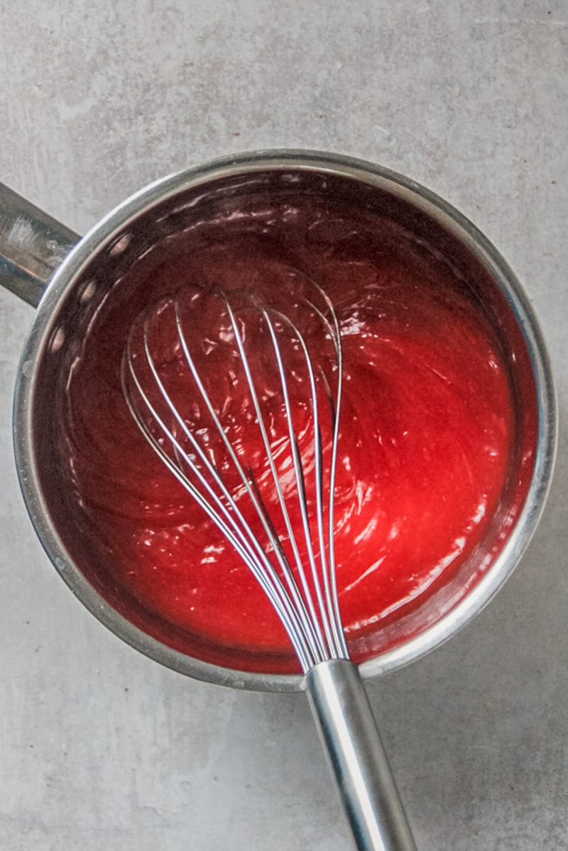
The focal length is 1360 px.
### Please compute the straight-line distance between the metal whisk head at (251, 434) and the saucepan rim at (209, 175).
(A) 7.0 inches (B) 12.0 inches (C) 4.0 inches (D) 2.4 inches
C

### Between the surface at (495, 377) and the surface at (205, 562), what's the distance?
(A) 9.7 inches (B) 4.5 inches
B

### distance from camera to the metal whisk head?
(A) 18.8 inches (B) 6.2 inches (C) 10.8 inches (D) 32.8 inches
A

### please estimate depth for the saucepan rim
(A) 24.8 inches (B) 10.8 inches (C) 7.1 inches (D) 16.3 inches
D

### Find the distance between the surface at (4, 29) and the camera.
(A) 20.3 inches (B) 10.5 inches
A

